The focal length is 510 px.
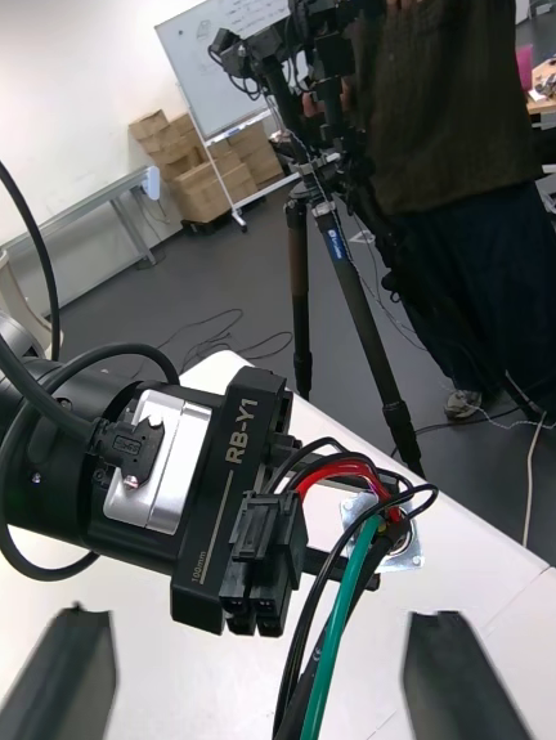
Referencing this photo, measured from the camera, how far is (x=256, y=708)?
0.539 m

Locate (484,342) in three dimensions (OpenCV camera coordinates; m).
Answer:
(0.652, -0.085, 1.612)

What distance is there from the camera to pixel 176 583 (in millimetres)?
199

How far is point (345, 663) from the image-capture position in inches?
21.35

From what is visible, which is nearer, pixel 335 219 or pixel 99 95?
pixel 335 219

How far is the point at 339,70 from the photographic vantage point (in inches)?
31.07

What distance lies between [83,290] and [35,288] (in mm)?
438

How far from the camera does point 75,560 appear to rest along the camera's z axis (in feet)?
2.789

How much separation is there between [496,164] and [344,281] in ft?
1.937

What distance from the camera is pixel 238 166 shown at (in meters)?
4.821

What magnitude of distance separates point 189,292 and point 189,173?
1.432 meters

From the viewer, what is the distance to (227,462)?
8.40 inches

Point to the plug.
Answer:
(263, 546)

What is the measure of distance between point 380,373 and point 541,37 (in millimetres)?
5037

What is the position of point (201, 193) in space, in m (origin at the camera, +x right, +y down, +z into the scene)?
(-0.726, -1.668, 4.797)

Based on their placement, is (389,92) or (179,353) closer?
(389,92)

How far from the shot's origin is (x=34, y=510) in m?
0.223

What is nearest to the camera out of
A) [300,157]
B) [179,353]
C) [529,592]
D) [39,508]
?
[39,508]
